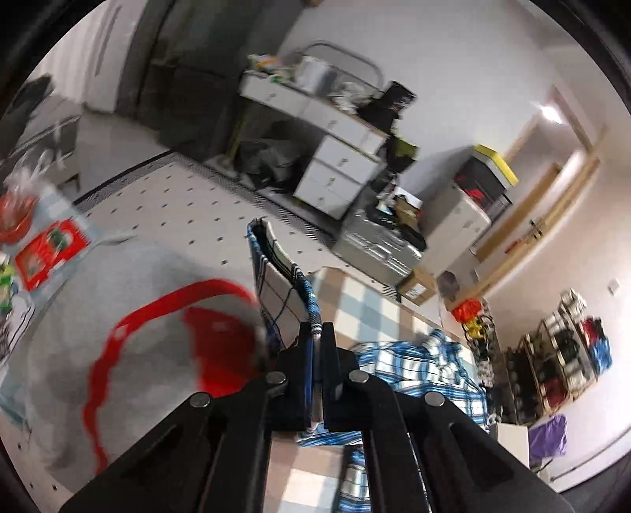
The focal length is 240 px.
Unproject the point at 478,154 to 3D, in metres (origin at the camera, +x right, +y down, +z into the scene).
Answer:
(1.076, -0.752, 1.180)

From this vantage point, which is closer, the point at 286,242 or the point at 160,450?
the point at 160,450

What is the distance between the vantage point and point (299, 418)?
0.212 ft

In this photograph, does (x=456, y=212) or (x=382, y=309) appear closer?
(x=382, y=309)

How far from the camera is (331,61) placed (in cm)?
116.2

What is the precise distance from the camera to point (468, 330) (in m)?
1.554

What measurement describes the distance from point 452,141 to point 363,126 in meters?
0.731

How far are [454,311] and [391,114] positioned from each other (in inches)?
57.97

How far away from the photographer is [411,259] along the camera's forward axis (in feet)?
4.141

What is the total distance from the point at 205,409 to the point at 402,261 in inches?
52.53

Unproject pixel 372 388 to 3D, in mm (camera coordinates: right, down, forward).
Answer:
(19, 39, 71)

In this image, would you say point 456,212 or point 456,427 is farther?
point 456,212

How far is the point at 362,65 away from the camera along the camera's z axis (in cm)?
113.6

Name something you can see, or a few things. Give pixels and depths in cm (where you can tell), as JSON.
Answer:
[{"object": "sleeve cuff", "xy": [280, 284], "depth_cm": 14.6}, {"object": "shoe rack", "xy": [560, 355]}, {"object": "silver suitcase", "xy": [379, 245], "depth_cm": 127.7}, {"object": "white drawer desk", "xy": [335, 158], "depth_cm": 122.0}, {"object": "dotted rug", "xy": [170, 205]}]

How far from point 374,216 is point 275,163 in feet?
2.179

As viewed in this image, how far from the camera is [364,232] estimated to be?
4.150 ft

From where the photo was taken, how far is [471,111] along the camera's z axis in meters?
1.113

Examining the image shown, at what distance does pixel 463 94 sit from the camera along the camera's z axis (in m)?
1.065
